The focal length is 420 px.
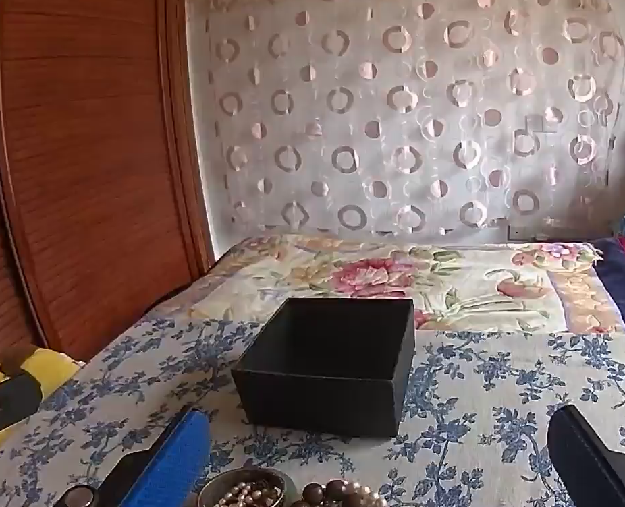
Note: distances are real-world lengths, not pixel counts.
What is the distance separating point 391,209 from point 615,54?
151.6 cm

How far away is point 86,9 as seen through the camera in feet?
3.019

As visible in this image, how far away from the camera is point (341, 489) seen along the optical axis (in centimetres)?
21.7

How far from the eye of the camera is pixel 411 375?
36.0 centimetres

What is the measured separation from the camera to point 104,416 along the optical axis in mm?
359

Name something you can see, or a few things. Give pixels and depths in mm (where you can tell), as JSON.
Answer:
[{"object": "blue-flowered cloth", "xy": [499, 470], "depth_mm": 236}, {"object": "open black box", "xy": [331, 367]}, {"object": "small round dish", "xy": [241, 505], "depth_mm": 229}, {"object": "wooden wardrobe", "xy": [44, 110], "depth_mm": 857}, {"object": "pink floral quilt", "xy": [449, 279], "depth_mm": 1209}]

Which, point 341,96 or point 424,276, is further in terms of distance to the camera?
point 341,96

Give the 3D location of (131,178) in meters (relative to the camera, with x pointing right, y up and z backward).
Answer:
(-0.576, 0.244, -1.218)

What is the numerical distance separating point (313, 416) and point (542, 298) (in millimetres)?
943

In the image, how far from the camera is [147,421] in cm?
34.8

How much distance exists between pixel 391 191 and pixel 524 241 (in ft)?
2.511

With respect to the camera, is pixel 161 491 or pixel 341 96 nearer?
pixel 161 491

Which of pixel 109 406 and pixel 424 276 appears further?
pixel 424 276

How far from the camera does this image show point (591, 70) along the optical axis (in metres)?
1.610

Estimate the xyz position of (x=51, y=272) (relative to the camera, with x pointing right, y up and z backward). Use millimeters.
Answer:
(-669, -30, -908)

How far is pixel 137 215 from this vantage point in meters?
1.250

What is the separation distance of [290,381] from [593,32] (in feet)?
7.385

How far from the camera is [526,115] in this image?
5.979 ft
